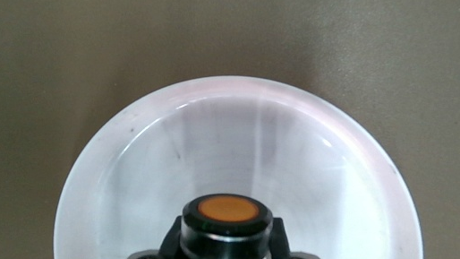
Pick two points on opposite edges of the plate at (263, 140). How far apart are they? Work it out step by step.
True size ≈ 16.9 cm
Opposite edges: (72, 166), (410, 196)
Apparent size = √((410 − 72)² + (196 − 166)²) = 339 px
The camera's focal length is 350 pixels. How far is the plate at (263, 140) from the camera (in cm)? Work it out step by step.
Distance = focal length × true size ÷ apparent size = 350 × 16.9 ÷ 339 = 17.4 cm
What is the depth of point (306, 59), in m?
0.18
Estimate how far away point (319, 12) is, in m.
0.17
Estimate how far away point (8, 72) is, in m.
0.19
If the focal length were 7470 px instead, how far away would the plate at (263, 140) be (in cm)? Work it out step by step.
Distance = focal length × true size ÷ apparent size = 7470 × 16.9 ÷ 339 = 372.4 cm
